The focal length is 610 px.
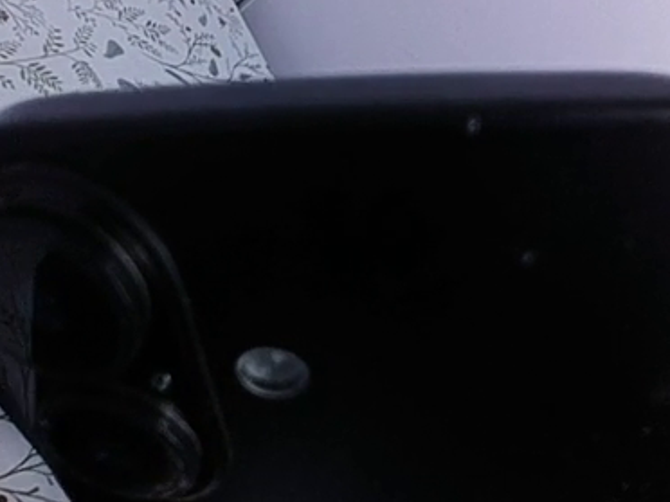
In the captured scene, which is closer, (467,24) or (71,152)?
(71,152)

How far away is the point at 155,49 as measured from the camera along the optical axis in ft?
1.836

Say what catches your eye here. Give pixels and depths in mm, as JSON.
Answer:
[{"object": "black phone", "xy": [400, 349], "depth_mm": 44}]

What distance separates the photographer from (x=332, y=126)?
3.7cm

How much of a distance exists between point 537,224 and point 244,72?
0.693 m

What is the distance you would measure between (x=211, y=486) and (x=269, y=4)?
836mm

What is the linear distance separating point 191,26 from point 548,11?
1.329ft

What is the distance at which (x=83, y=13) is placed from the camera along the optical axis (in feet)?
1.601

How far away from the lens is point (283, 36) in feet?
2.610

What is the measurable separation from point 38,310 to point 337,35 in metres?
0.765

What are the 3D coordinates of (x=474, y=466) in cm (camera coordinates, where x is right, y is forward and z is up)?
(1.2, 5.1, -1.9)

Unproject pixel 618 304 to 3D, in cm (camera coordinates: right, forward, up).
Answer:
(2.0, 4.1, -0.4)

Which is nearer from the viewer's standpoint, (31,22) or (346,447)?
(346,447)

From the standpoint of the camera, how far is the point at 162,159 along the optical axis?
0.038m

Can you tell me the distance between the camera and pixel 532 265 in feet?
0.131

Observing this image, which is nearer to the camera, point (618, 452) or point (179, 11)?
point (618, 452)

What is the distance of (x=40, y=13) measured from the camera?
1.446ft

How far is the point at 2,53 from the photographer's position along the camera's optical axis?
389 mm
